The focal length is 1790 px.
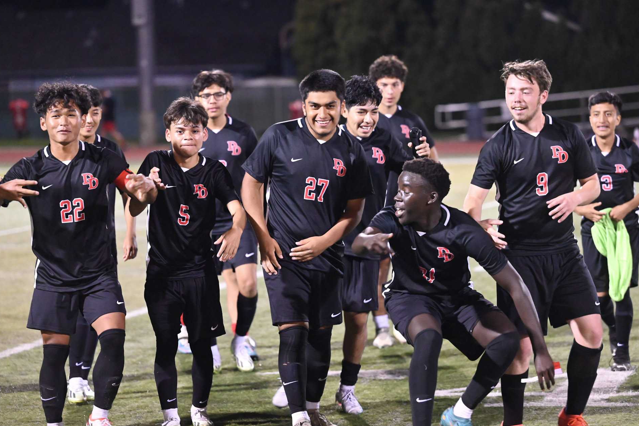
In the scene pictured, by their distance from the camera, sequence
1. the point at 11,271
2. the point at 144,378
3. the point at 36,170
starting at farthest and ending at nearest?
the point at 11,271 > the point at 144,378 > the point at 36,170

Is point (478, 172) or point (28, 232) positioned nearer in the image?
point (478, 172)

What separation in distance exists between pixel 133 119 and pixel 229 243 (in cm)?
6697

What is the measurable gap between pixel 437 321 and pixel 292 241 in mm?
1296

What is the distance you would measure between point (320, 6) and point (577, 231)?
48.5m

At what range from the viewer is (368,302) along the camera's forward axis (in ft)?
37.8

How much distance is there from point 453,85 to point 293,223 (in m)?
54.1

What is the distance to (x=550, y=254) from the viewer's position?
1016 cm

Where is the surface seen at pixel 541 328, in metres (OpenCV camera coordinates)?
(1.18, 0.62, 9.52)

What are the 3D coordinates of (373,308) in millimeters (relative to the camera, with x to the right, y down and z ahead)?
(349, 620, 11615)

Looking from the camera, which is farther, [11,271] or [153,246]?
[11,271]

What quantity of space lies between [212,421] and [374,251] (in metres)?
2.58

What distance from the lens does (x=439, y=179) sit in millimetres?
9563

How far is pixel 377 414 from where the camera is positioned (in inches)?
441

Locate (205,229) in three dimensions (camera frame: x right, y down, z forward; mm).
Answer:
(-674, 100, 10617)

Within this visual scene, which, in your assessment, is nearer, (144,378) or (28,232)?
(144,378)

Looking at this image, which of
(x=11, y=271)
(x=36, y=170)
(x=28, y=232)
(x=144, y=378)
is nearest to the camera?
(x=36, y=170)

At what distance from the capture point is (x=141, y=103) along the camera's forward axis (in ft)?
202

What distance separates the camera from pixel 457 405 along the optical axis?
31.6 ft

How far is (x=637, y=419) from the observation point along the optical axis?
416 inches

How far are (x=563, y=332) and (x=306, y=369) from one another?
542 cm

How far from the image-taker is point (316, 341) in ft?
35.0

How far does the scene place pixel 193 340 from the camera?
1058cm
